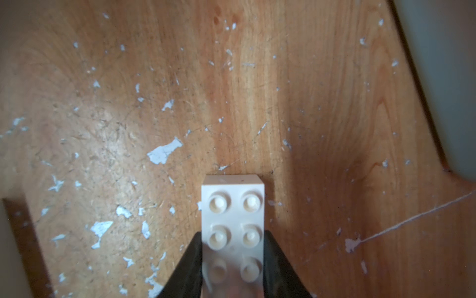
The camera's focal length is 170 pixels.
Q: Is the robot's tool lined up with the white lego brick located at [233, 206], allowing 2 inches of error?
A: Yep.
